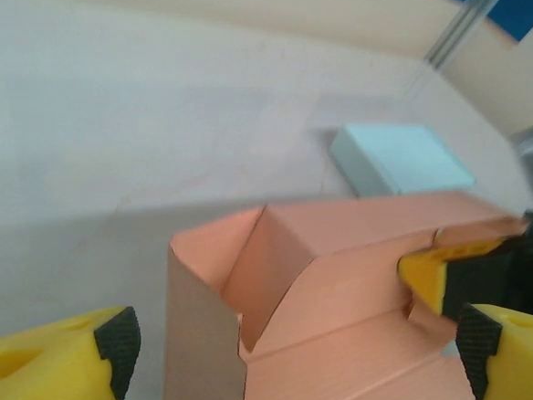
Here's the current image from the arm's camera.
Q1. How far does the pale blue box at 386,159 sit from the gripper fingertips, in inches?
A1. From the end effector fingertips to the pale blue box at 386,159 it is 12.1 inches.

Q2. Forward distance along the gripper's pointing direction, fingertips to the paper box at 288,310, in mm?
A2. The along-axis distance from the fingertips to the paper box at 288,310 works out to 81 millimetres.

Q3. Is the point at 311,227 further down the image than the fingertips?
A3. No.

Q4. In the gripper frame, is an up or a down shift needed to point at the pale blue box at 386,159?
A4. To aim directly at the pale blue box at 386,159, the end effector must shift, in its own frame, down.

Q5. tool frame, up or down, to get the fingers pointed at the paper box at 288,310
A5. For pointing at the paper box at 288,310, the required vertical shift in the tool frame is down.

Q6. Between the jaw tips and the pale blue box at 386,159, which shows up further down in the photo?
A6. The jaw tips are further down in the photo.

